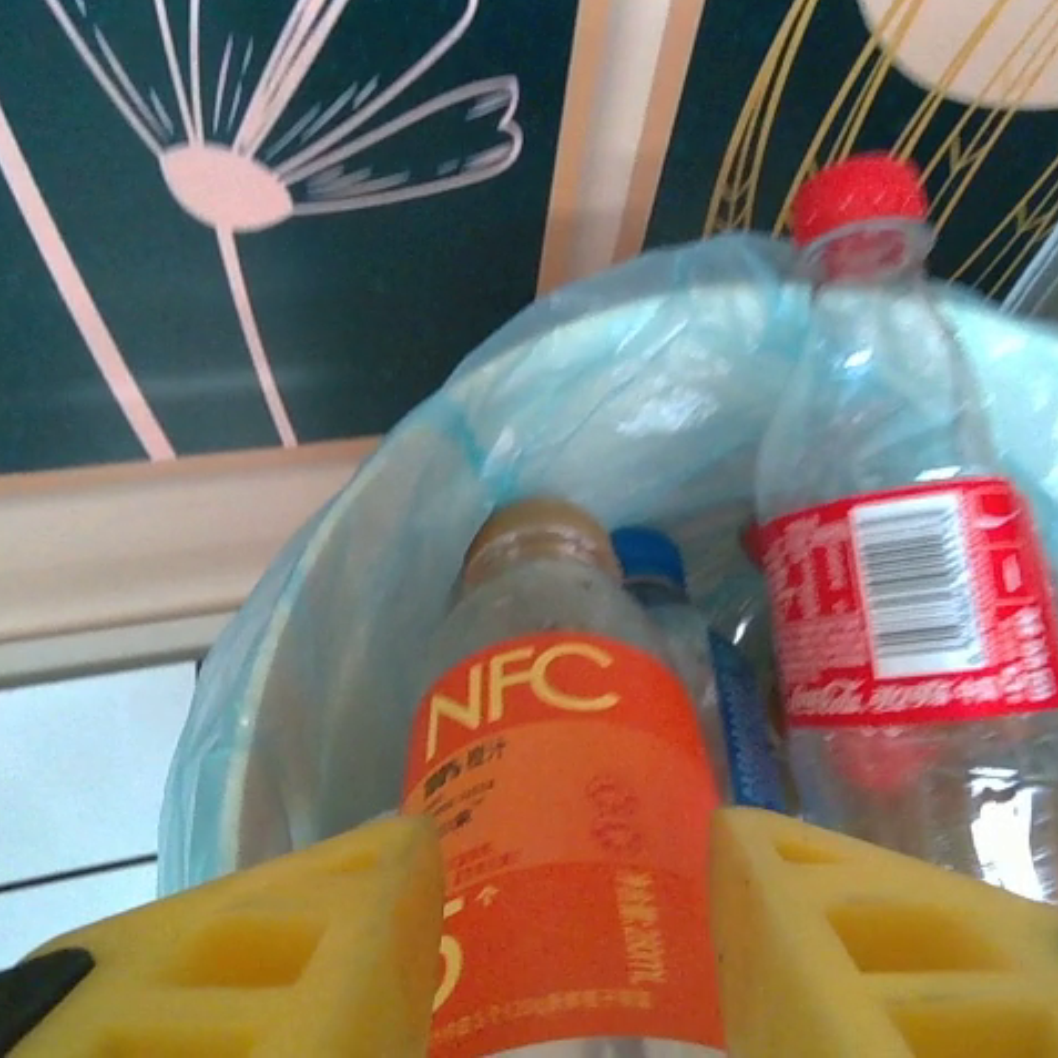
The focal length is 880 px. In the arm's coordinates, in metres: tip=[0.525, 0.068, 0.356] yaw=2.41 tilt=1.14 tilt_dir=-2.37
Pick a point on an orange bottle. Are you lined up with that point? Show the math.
Orange bottle: at (551, 726)
Where the gripper would land, going straight down: (543, 931)
Offset right in the image: about 0.002 m
Offset up in the image: about 0.033 m
Image right, in the arm's axes = (cos(yaw), sin(yaw)) = (cos(2.41), sin(2.41)) = (-0.744, 0.668)
Image up, in the arm's axes = (-sin(yaw), cos(yaw)) = (-0.668, -0.744)
Move = offset right * image right + offset up * image up = 0.002 * (-0.744, 0.668) + 0.033 * (-0.668, -0.744) = (-0.024, -0.023) m
Target = tip + move = (0.525, 0.068) + (-0.024, -0.023) = (0.501, 0.045) m
Length of the move = sqrt((-0.024)^2 + (-0.023)^2) = 0.033 m
Lined up (within 0.02 m)? 0.033 >= 0.02, so no
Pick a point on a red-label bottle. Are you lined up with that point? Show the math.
Red-label bottle: at (914, 615)
Where the gripper would land, going straight down: (543, 931)
Offset right in the image: about 0.073 m
Offset up in the image: about 0.060 m
Image right, in the arm's axes = (cos(yaw), sin(yaw)) = (cos(2.41), sin(2.41)) = (-0.744, 0.668)
Image up, in the arm's axes = (-sin(yaw), cos(yaw)) = (-0.668, -0.744)
Move = offset right * image right + offset up * image up = 0.073 * (-0.744, 0.668) + 0.060 * (-0.668, -0.744) = (-0.094, 0.004) m
Target = tip + move = (0.525, 0.068) + (-0.094, 0.004) = (0.431, 0.072) m
Length of the move = sqrt((-0.094)^2 + 0.004^2) = 0.094 m
Lined up (within 0.02 m)? 0.094 >= 0.02, so no
